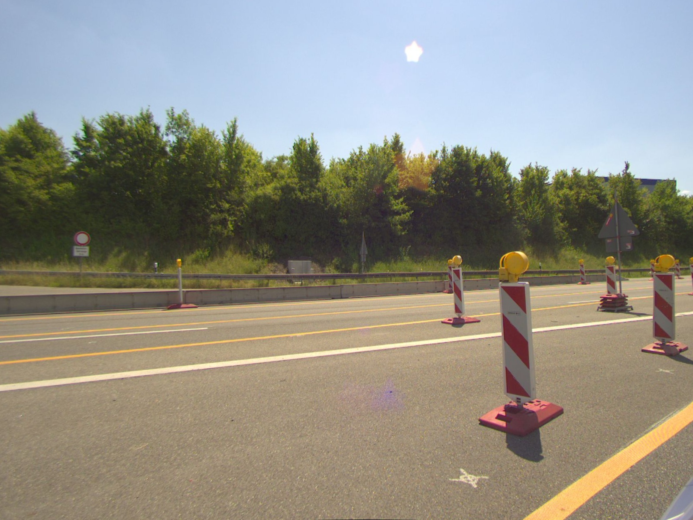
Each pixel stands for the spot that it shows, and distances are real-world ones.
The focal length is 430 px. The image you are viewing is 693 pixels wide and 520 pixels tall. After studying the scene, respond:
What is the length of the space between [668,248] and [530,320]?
54.3 m

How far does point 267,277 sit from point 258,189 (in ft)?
33.7

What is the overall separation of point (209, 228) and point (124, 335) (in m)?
24.4

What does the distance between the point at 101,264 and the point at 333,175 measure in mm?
18828

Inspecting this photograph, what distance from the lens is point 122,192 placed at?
3212cm

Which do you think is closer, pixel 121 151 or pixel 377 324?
pixel 377 324

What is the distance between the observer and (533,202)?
43.1 m

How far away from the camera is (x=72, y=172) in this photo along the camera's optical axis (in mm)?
33329

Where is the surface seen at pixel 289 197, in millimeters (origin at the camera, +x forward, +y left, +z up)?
(32349, 4251, 4482)

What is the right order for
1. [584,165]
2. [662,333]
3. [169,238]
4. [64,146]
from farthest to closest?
[584,165] → [64,146] → [169,238] → [662,333]

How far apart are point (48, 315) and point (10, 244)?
78.7 feet

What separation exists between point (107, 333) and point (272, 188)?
25.1 metres

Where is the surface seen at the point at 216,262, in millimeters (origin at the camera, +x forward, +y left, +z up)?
(28940, 8546, -175)

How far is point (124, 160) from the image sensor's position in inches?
1428

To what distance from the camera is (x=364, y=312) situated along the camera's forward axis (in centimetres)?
1182

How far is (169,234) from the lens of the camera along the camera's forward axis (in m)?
31.4

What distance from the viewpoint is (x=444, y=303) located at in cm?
1429

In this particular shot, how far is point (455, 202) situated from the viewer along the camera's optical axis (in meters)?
39.1

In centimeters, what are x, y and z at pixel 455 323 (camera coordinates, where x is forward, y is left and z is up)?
(952, -246, -138)

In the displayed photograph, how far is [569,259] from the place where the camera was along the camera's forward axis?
135ft

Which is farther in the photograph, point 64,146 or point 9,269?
point 64,146

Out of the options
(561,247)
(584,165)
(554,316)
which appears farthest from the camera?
(584,165)

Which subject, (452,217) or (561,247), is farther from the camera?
(561,247)
